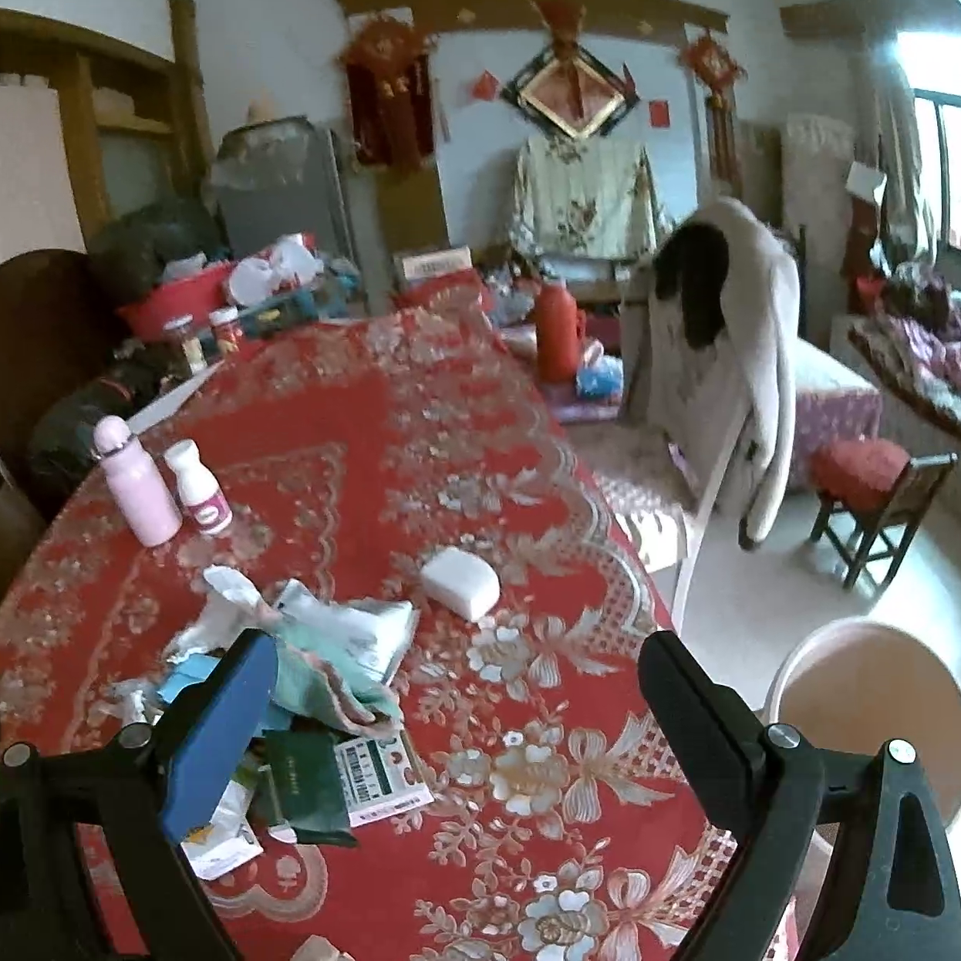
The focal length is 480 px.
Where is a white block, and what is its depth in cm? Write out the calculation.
Pixel: (460, 581)
Edges: (428, 559), (496, 604)
Size in pixels = √((496 − 428)² + (604 − 559)²) = 82 px
Physical size ≈ 6.6 cm
Depth = focal length × physical size / size in pixels = 480 × 6.6 / 82 = 38.6 cm
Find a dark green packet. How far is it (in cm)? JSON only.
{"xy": [301, 784], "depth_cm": 22.8}
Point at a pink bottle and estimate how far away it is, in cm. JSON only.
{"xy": [135, 483], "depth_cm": 46.5}
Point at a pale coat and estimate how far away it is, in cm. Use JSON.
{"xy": [733, 360], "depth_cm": 65.0}
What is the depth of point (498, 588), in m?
0.396
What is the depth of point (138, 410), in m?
1.069
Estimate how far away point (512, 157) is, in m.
2.233
